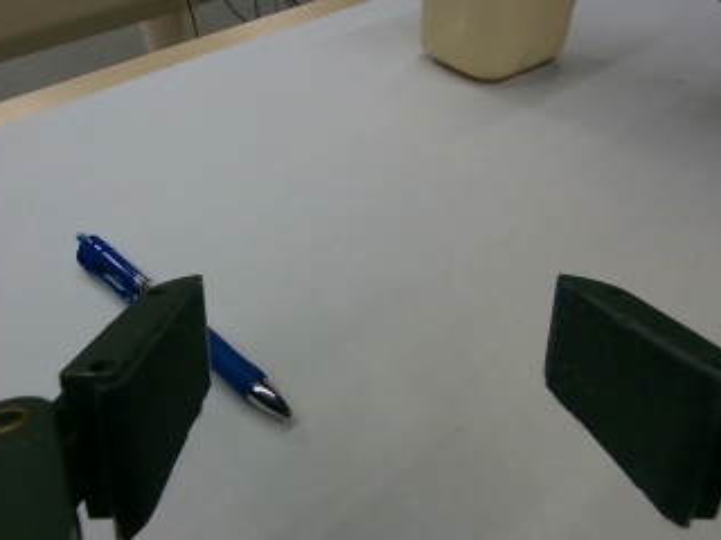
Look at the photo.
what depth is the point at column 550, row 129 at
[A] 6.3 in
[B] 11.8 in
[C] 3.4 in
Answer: B
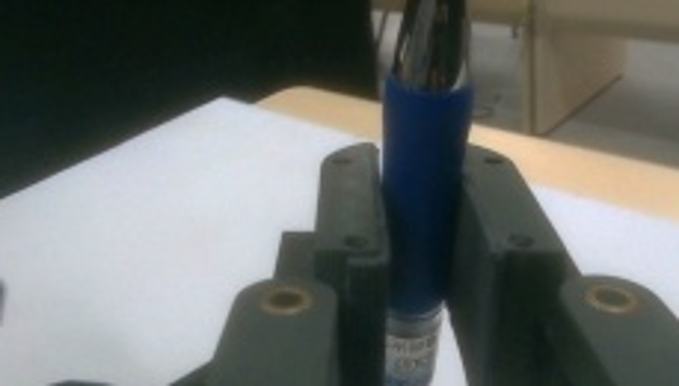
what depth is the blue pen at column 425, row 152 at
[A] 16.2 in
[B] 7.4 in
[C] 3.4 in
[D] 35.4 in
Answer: C
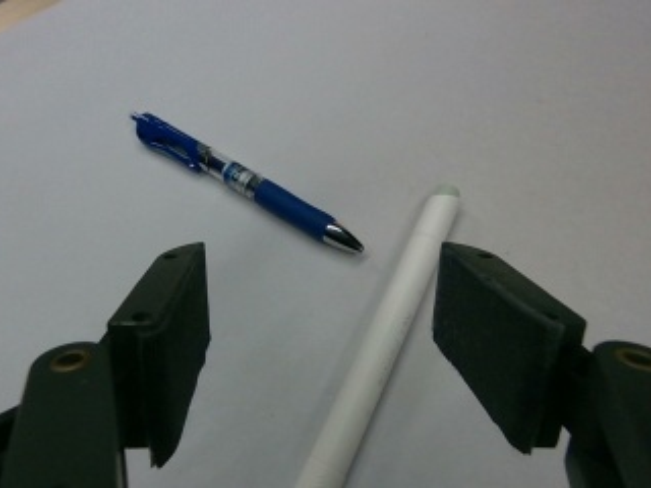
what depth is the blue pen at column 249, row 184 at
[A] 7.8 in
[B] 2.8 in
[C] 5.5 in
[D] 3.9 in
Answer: A
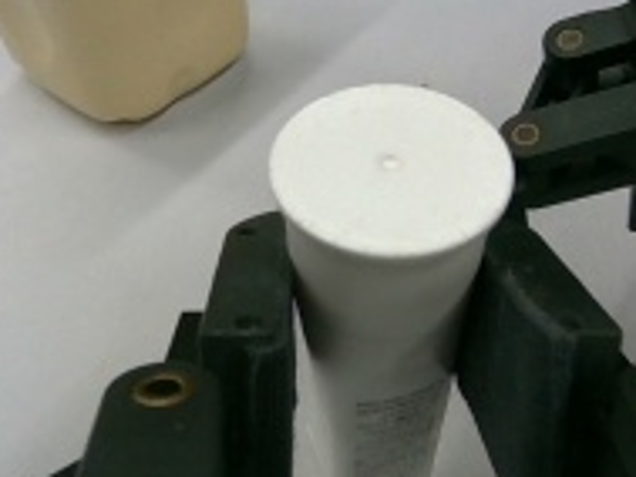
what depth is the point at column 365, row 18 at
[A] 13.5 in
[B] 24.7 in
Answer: A
